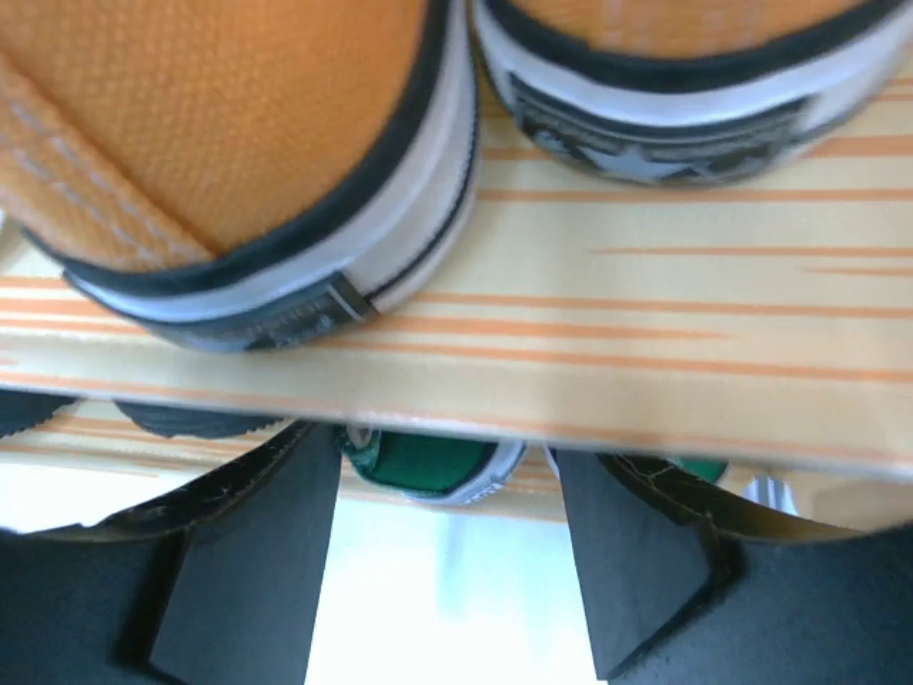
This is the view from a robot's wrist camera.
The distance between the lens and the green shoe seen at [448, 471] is 15.4 cm.
